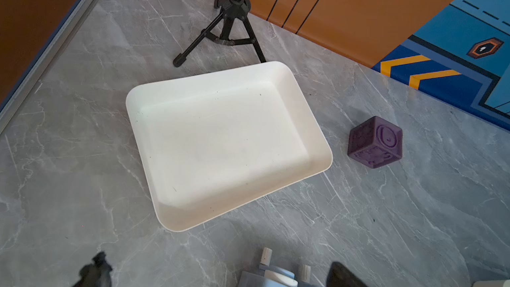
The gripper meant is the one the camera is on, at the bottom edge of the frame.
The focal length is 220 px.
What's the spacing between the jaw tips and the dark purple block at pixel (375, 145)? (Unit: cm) 36.6 cm.
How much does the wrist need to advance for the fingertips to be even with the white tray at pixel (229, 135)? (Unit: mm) 264 mm.
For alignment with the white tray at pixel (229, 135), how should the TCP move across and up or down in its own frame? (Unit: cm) Right: 1.1 cm; down: 5.5 cm.
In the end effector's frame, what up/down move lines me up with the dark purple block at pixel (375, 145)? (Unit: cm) Down: 7.0 cm.
